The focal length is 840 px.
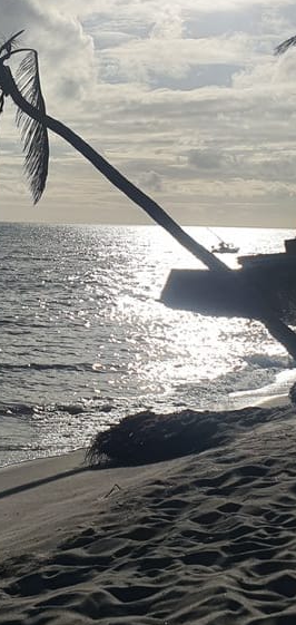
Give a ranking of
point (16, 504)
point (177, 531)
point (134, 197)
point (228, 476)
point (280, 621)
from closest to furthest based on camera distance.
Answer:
point (280, 621), point (177, 531), point (228, 476), point (16, 504), point (134, 197)

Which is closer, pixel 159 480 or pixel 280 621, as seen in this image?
pixel 280 621

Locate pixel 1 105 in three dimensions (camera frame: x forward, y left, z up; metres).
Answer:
(15.44, 2.77, 3.90)

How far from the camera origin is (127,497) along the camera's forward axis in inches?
332

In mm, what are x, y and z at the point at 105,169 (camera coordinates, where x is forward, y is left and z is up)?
(15631, 800, 2671)

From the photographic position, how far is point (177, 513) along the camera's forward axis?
7271 millimetres

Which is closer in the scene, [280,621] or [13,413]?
[280,621]

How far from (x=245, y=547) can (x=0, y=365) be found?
18.4 metres

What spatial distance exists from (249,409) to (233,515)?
6.50 meters

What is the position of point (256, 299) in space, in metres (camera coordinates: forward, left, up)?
(16.44, -2.06, 0.29)

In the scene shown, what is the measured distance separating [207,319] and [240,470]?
3420 cm

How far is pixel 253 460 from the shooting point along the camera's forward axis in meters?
8.78

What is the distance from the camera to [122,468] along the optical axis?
12.0 m

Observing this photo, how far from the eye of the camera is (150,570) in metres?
5.88

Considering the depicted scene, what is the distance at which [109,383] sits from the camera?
72.1ft

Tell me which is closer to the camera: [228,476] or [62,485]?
[228,476]

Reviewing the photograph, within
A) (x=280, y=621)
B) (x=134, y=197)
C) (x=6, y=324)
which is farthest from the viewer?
(x=6, y=324)

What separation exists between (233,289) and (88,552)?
36968mm

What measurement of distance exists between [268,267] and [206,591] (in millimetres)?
34213

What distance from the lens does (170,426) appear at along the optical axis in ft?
40.8

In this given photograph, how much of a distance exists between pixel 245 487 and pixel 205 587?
2.38 m

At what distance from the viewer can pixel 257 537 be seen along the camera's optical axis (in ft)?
20.7

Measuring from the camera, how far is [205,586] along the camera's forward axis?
5410mm
